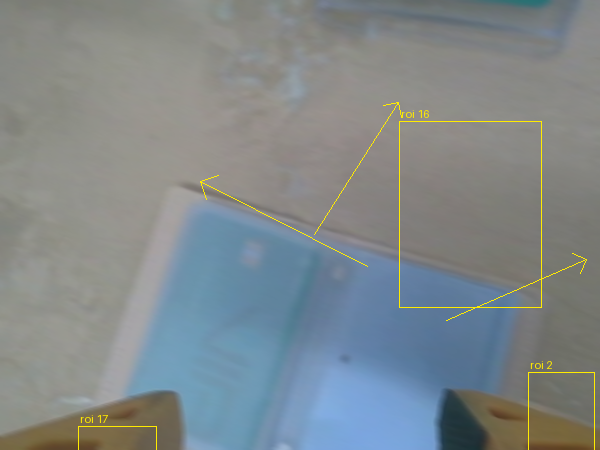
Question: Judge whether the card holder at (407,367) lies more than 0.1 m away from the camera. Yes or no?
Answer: Yes.

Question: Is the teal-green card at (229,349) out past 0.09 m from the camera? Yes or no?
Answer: Yes.

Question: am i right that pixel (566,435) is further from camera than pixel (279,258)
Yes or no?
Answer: No.

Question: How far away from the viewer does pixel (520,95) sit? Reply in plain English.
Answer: 0.193 m or so.

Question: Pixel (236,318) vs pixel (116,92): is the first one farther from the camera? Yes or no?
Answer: No.

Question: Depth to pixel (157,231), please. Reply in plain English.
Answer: Somewhere near 0.208 m.

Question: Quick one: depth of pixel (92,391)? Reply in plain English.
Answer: 0.201 m or so.

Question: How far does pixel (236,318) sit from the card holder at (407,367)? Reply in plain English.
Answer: Estimated: 0.071 m.

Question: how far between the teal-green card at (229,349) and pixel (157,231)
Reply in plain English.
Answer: Looks like 0.062 m.

